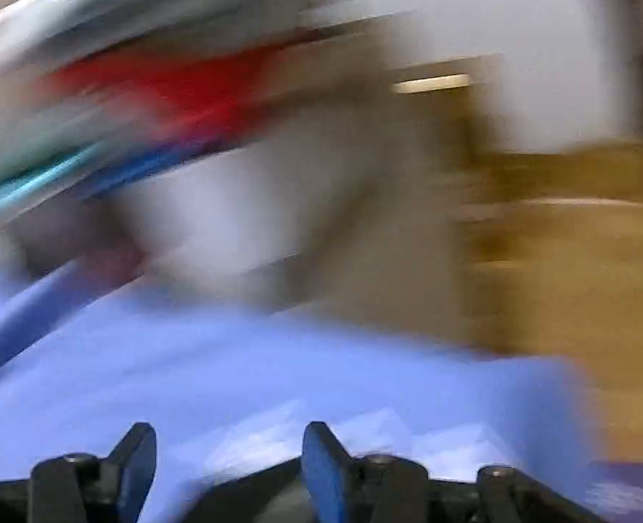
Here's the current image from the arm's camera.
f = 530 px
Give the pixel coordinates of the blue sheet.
(273, 370)

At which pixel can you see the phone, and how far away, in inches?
phone not visible

